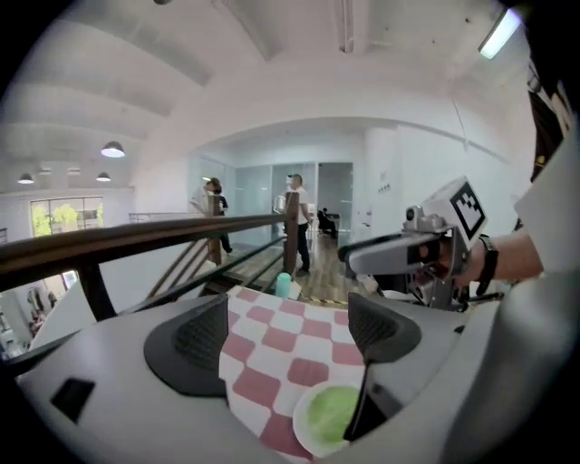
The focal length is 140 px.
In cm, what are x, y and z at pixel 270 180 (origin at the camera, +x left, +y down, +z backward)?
(55.0, -143.3, -381.2)

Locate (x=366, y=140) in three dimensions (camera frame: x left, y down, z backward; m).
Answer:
(-1.799, -2.111, -2.610)

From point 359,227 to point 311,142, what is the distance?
2.471 metres

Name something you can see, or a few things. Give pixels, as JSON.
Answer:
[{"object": "vegetable", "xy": [332, 413]}, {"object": "dish", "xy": [304, 431]}]

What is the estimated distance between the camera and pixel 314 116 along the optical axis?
132.3 cm

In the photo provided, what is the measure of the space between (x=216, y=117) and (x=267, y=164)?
1978mm

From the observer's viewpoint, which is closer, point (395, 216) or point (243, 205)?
point (395, 216)

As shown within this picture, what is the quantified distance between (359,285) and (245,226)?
2.147m

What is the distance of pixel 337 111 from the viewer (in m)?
1.235

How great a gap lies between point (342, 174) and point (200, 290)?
4244 millimetres

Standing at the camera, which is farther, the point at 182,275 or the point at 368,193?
the point at 368,193

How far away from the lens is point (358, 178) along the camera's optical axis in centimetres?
306.5

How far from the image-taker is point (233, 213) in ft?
14.120

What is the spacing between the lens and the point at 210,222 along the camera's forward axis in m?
0.481

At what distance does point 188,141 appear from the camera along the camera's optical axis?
6.837 feet

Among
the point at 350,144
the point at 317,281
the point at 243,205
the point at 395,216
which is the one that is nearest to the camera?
the point at 395,216

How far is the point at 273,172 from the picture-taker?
376.0 centimetres

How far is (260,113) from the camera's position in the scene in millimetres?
1522
